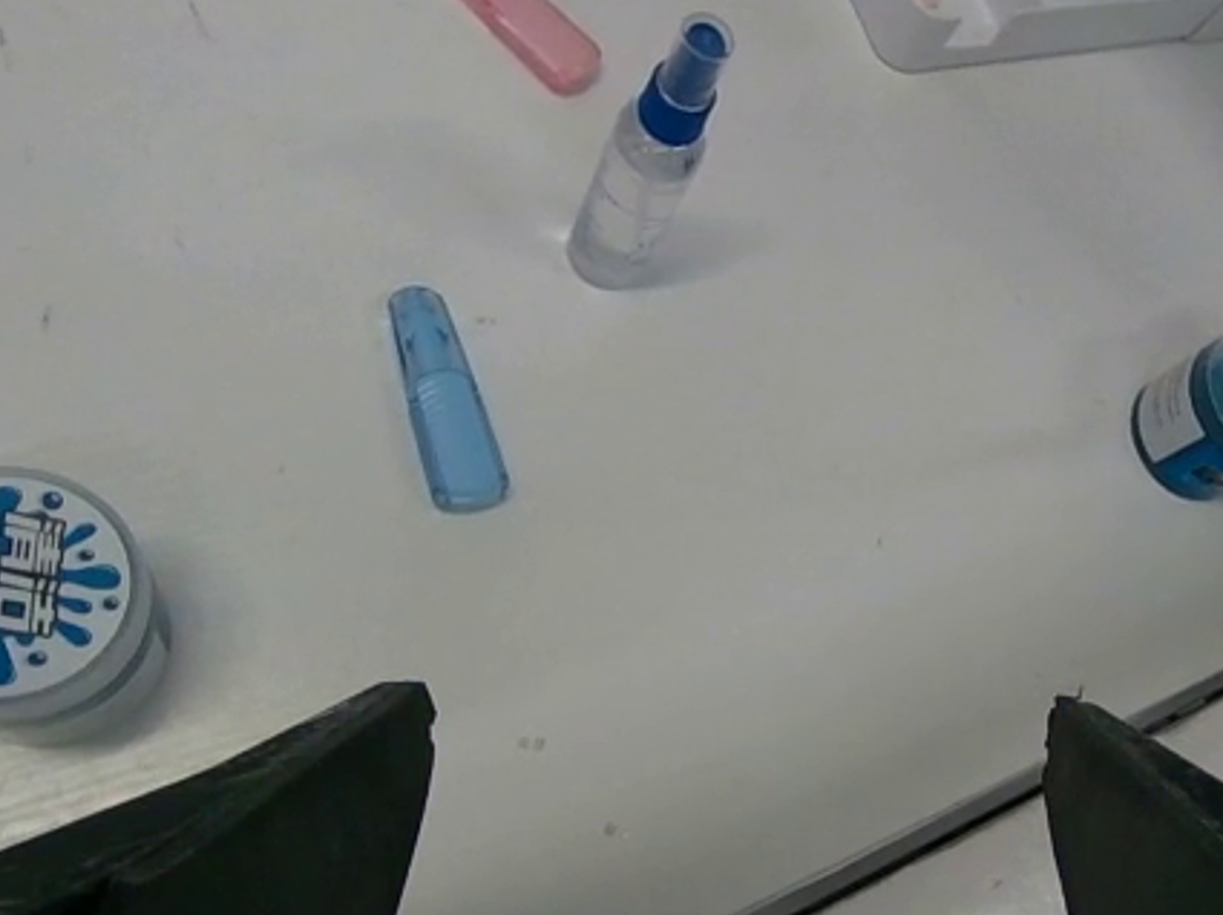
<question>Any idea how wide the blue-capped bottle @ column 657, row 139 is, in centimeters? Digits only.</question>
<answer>3.0</answer>
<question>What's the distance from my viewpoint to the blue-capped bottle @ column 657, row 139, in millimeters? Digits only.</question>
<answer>367</answer>
